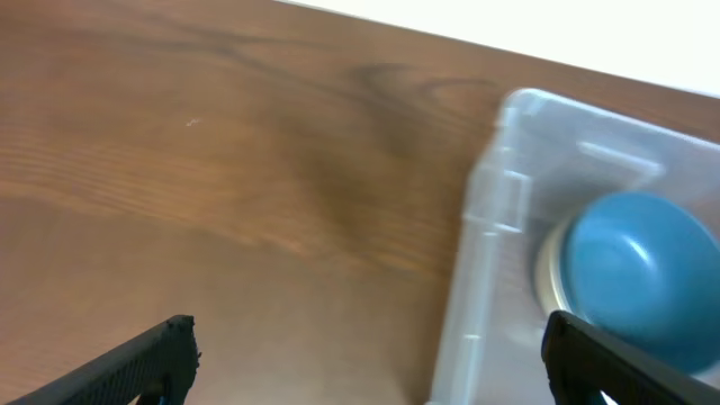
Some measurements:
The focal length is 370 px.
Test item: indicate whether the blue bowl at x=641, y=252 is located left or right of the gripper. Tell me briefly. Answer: Right for the blue bowl.
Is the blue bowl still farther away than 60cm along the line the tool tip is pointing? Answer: No
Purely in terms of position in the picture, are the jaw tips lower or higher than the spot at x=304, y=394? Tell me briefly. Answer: The jaw tips are higher in the picture.
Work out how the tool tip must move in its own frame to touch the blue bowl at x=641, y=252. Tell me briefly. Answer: Move 30.3cm right, 14.8cm down and 25.8cm forward.
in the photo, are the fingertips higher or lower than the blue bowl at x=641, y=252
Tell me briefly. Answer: The fingertips are lower in the photo.
